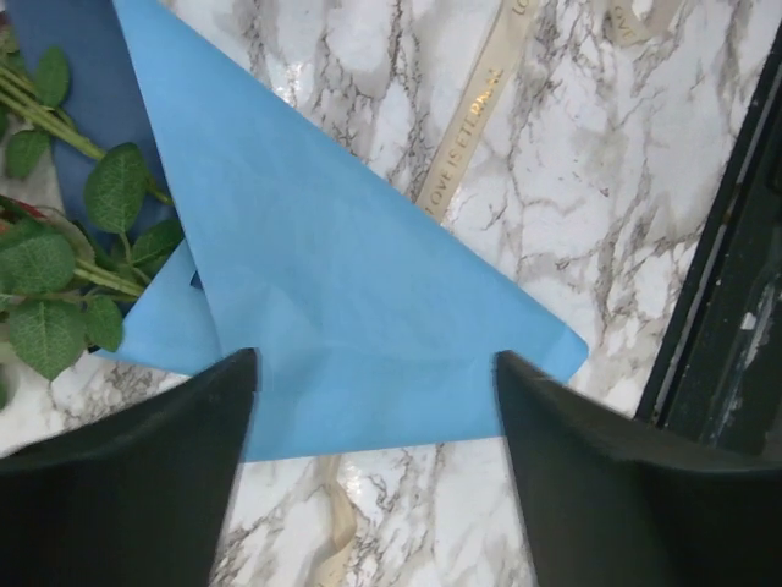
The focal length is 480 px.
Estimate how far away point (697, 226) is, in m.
0.416
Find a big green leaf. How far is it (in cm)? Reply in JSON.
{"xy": [53, 78], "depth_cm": 27.0}
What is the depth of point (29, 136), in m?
0.268
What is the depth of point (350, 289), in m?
0.248
